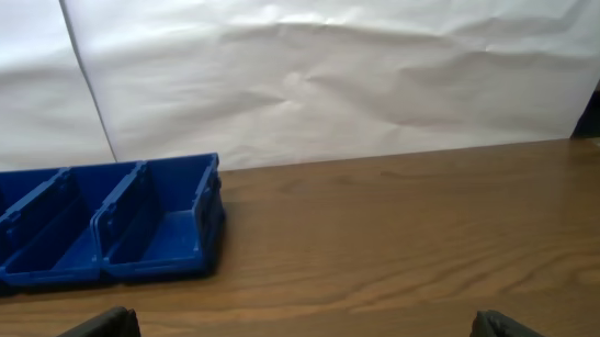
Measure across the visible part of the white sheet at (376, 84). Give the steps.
Actual span ≈ 81.0 cm
Endpoints: (92, 84), (595, 84)
Span in pixels = 595 - 92 = 503 px
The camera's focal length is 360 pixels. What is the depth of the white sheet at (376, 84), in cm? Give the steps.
Depth = focal length × actual span / span in pixels = 360 × 81.0 / 503 = 58.0 cm
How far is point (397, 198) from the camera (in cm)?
50.2
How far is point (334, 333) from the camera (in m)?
0.306
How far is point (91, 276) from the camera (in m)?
0.354
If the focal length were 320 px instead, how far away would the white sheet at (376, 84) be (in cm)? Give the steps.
Depth = focal length × actual span / span in pixels = 320 × 81.0 / 503 = 51.5 cm
